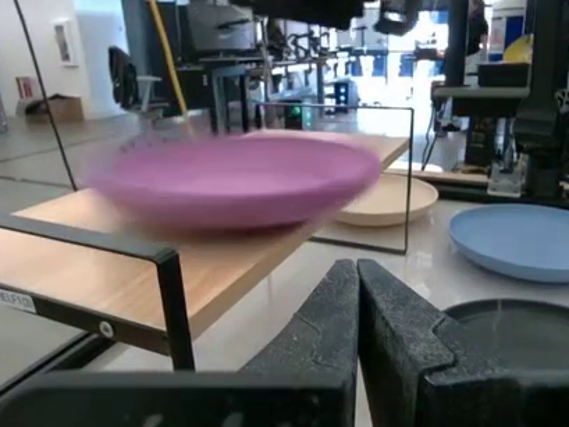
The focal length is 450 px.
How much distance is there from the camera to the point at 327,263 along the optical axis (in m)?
0.542

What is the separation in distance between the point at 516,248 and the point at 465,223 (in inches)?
2.80

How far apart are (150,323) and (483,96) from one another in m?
0.970

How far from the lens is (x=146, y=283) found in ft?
0.741

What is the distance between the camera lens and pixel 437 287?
1.551ft

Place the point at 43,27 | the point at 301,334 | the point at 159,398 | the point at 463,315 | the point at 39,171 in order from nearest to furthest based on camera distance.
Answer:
the point at 159,398, the point at 301,334, the point at 463,315, the point at 39,171, the point at 43,27

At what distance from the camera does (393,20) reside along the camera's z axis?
12.85 inches

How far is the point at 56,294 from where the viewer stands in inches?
8.75

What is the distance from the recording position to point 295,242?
0.895 feet

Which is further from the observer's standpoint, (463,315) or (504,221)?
(504,221)

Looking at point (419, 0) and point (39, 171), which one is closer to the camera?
point (419, 0)

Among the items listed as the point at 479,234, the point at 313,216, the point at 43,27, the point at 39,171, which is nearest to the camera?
the point at 313,216

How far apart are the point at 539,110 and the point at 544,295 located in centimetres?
32.4

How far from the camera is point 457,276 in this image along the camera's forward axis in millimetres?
491

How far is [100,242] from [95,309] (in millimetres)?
33

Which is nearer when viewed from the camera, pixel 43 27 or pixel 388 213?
pixel 388 213

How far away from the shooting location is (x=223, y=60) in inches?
148.30

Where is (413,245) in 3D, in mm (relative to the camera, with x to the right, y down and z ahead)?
(167, 41, 571)

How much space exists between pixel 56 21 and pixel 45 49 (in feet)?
1.079

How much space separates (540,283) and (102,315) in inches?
17.32

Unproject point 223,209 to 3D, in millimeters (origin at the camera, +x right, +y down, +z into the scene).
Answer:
(-33, -2, 251)

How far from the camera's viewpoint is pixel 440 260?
525 mm

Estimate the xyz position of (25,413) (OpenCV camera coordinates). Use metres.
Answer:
(-0.020, 0.016, 0.037)
